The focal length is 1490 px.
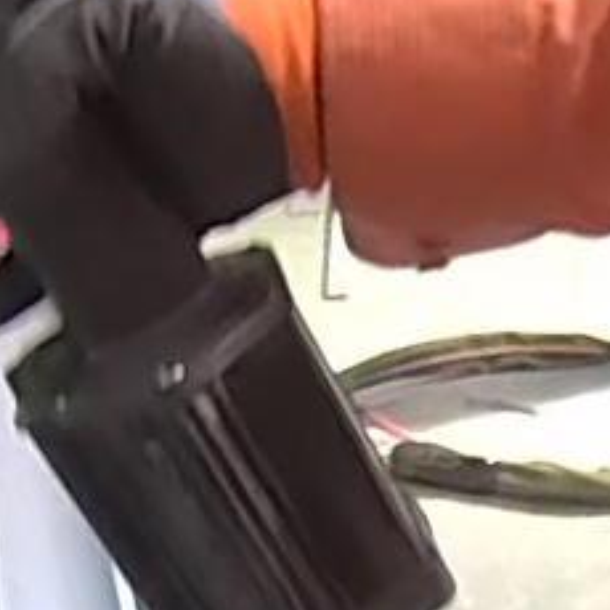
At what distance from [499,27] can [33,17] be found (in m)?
0.125

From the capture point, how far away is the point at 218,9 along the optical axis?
0.393 meters

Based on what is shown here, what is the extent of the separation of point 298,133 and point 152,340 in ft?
0.239

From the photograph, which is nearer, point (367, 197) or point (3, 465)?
point (367, 197)

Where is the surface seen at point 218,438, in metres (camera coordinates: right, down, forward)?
(-0.025, 0.039, 0.429)

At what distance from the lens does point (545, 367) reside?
6.771ft

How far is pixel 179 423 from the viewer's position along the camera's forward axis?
0.426m

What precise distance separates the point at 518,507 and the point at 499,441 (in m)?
0.149

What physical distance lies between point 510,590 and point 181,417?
1.245m

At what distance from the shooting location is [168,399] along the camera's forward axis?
0.422 meters

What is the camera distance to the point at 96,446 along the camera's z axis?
43.2 centimetres

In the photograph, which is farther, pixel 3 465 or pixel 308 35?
pixel 3 465

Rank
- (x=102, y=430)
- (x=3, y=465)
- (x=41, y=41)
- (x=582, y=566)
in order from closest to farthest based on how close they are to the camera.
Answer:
(x=41, y=41), (x=102, y=430), (x=3, y=465), (x=582, y=566)

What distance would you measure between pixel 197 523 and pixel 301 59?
0.140m

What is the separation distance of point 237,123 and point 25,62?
64 millimetres

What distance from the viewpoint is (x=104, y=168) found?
0.404 metres

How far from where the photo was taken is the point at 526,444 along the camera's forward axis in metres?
1.874

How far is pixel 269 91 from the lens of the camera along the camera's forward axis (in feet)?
1.363

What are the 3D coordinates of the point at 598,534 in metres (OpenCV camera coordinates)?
(0.324, 0.256, 1.692)

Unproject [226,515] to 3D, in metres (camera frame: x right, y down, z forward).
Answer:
(-0.023, 0.063, 0.443)

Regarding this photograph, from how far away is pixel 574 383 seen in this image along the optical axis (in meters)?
2.037

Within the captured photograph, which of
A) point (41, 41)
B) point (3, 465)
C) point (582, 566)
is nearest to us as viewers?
point (41, 41)
